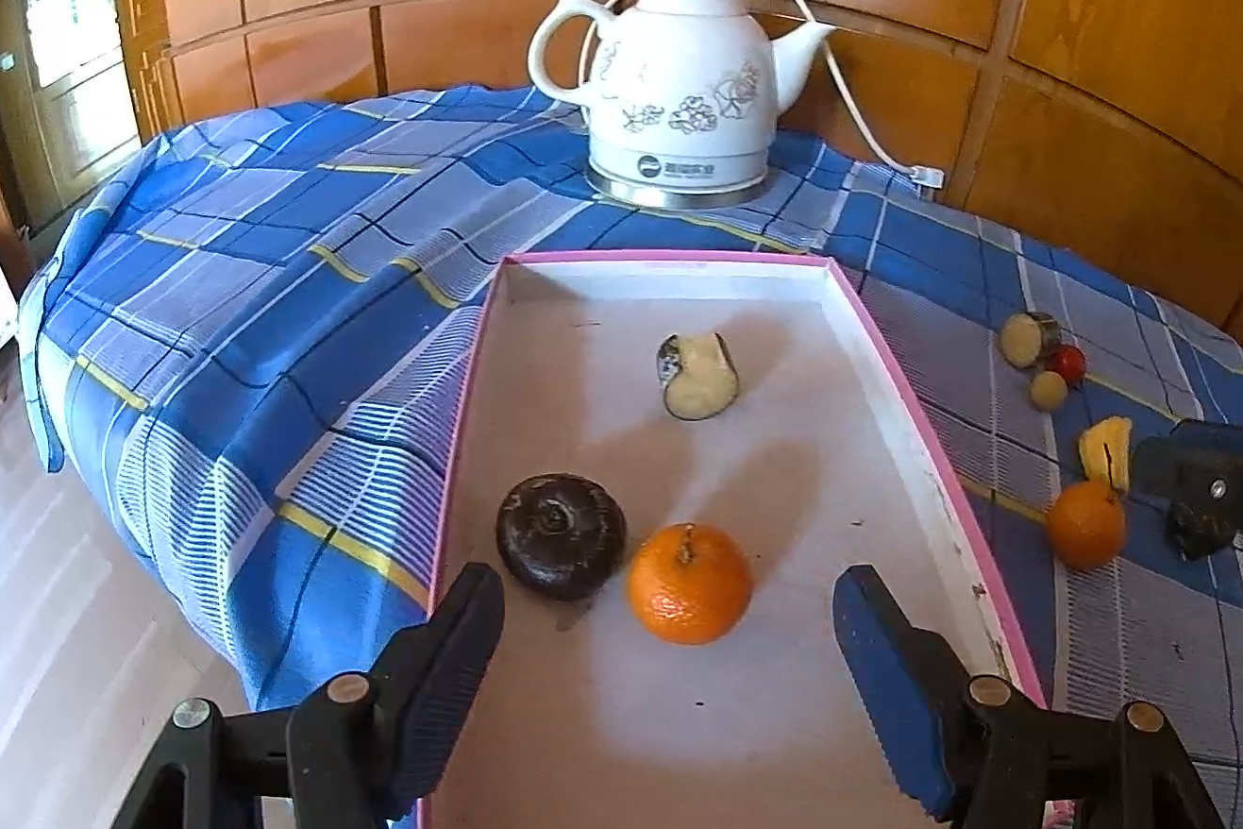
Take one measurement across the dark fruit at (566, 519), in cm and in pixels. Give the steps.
Physical size ~ 4.1 cm
Opposite edges: (534, 588), (585, 480)
Size in pixels = sqrt((585 - 534)**2 + (588 - 480)**2) = 119 px
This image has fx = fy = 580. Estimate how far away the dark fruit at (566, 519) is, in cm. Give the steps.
Distance from the camera = focal length * physical size / size in pixels = 580 * 4.1 / 119 = 20.0 cm
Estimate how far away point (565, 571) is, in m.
0.18
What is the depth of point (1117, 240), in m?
0.45
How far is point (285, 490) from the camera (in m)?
0.21
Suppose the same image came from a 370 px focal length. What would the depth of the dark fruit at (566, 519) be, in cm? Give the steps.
Distance from the camera = focal length * physical size / size in pixels = 370 * 4.1 / 119 = 12.7 cm
